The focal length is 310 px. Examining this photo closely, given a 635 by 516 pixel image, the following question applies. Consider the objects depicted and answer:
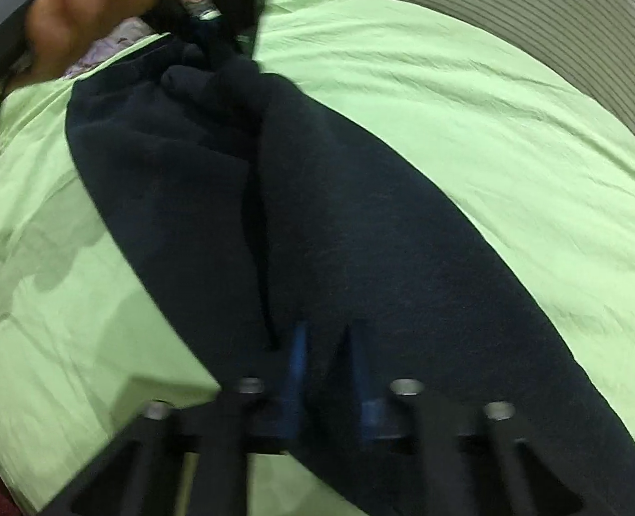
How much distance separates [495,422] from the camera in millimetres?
64

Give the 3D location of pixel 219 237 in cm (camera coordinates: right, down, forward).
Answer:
(-5.8, -1.2, 17.7)

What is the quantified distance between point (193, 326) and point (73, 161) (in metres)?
0.22

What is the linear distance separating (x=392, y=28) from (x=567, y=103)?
0.818 ft

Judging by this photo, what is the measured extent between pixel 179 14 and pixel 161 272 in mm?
182

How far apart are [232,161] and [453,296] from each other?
6.35 inches

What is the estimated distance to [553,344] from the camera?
0.449ft

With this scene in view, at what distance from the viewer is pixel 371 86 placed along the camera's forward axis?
0.27m

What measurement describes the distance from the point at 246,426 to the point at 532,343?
0.16 metres

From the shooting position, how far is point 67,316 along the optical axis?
16.2cm

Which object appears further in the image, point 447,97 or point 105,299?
point 447,97

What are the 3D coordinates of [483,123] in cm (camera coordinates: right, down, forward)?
(15.6, -12.6, 24.1)

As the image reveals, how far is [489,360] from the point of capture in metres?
0.14

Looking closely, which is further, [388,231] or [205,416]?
[388,231]

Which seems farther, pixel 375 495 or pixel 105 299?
pixel 105 299

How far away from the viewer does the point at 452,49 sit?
293mm

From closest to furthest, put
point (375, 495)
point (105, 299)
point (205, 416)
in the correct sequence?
point (205, 416) → point (375, 495) → point (105, 299)

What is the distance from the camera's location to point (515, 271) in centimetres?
17.2

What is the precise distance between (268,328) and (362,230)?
73mm

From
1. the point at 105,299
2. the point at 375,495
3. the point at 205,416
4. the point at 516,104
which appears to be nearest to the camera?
the point at 205,416

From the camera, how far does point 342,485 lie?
11.7 centimetres

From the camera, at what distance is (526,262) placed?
0.17m

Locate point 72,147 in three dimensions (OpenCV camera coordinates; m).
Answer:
(-0.245, -0.107, 0.220)
